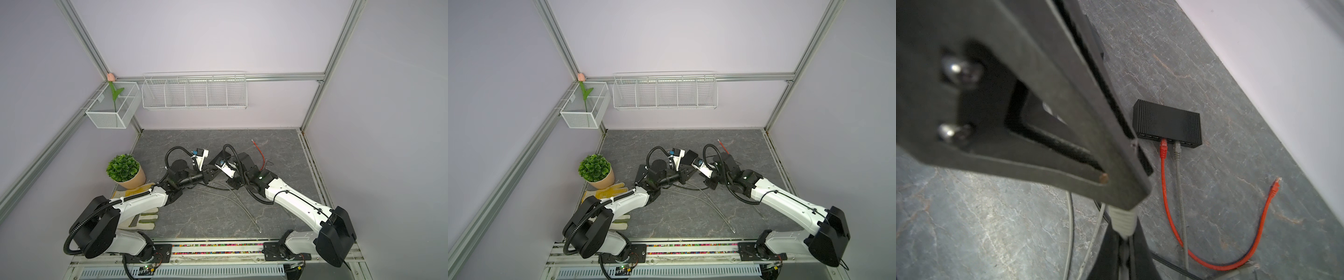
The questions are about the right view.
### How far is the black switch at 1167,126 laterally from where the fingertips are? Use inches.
Right by 3.6 in.

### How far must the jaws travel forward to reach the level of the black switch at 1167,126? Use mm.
218 mm.

